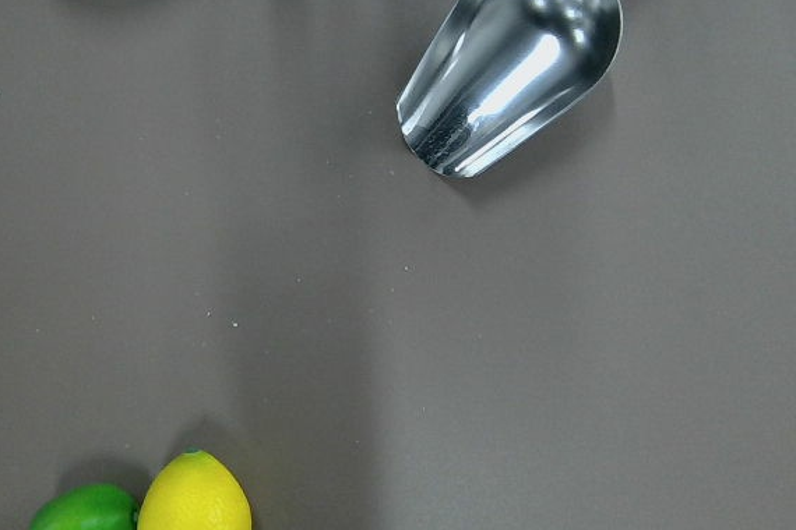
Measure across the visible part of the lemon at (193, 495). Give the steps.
Actual size ~ 5.6 cm
Opposite edges: (147, 495), (245, 495)
Apparent size = 245 - 147 = 98 px
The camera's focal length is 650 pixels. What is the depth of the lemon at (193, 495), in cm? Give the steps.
Depth = focal length * actual size / apparent size = 650 * 5.6 / 98 = 37.1 cm
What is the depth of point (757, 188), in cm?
39.4
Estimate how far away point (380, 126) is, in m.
0.432
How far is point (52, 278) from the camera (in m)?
0.451
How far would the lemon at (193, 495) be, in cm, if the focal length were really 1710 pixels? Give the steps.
Depth = focal length * actual size / apparent size = 1710 * 5.6 / 98 = 97.7 cm
